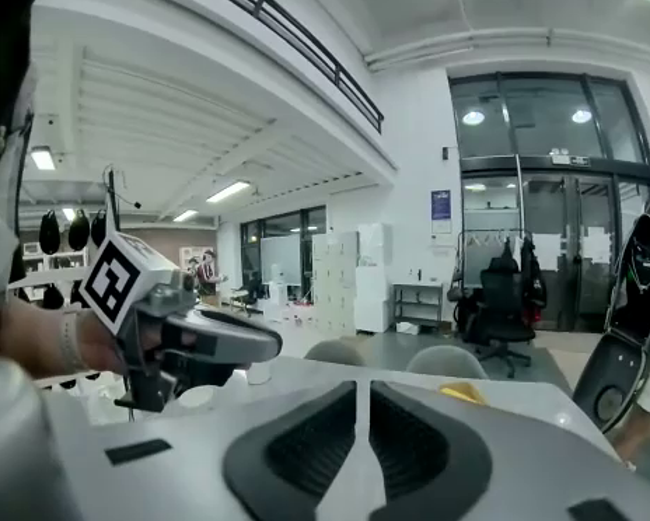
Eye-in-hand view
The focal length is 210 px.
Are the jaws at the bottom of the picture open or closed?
Slightly open

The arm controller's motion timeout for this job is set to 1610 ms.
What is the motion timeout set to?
1610 ms

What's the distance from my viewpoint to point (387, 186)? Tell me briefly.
11.6 feet.

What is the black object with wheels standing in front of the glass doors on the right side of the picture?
An office chair

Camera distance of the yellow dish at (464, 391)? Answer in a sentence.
Its depth is about 1.5 feet.

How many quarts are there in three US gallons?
There are 12 quarts in three US gallons.

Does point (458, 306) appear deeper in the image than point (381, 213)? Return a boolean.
false

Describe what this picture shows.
A wide-angle view from a gripper over a pale table in a large white room, with a hand-held device with a black-and-white marker on the left, and lockers, a clothes rack and glass doors in the background.

